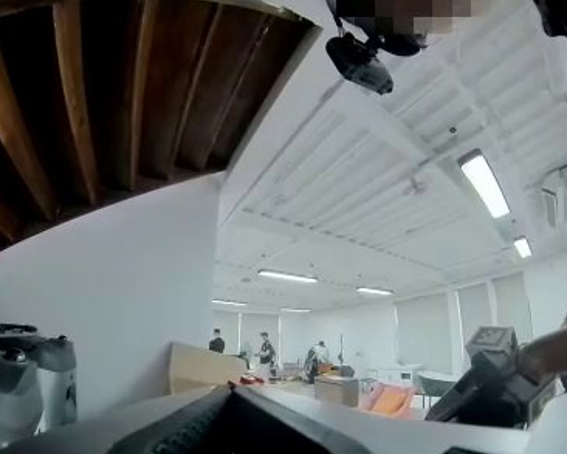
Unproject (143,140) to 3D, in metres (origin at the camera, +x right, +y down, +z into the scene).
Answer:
(-0.791, -0.546, 1.213)

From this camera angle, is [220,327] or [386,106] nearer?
[386,106]

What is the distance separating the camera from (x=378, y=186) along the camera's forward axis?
7.841 ft

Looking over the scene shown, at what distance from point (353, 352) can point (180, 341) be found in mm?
5146

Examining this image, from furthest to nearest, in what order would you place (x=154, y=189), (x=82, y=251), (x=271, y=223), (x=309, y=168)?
1. (x=271, y=223)
2. (x=309, y=168)
3. (x=154, y=189)
4. (x=82, y=251)

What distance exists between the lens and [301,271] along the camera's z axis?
4391 millimetres

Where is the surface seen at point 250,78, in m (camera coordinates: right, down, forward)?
(-0.158, -0.869, 1.285)

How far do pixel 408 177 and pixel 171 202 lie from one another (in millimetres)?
2133

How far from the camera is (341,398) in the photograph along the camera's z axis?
3604 millimetres

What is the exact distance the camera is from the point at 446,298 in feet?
15.48

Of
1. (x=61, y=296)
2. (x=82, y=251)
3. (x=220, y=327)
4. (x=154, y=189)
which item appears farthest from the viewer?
(x=220, y=327)

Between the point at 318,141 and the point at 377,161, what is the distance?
1.933 ft

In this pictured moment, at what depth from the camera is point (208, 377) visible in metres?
1.14

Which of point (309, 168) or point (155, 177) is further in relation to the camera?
point (309, 168)

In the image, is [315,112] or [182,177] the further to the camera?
[182,177]

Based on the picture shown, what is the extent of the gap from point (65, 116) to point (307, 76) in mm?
1112

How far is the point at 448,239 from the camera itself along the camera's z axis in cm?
340.2

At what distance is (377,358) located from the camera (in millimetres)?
4994

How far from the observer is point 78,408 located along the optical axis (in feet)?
2.40

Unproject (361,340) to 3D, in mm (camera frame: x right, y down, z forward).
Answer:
(2010, 2670, 5320)

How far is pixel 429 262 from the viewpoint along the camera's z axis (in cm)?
426.3

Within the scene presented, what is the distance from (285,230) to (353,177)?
1074mm

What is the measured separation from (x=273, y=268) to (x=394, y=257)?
208.5 centimetres
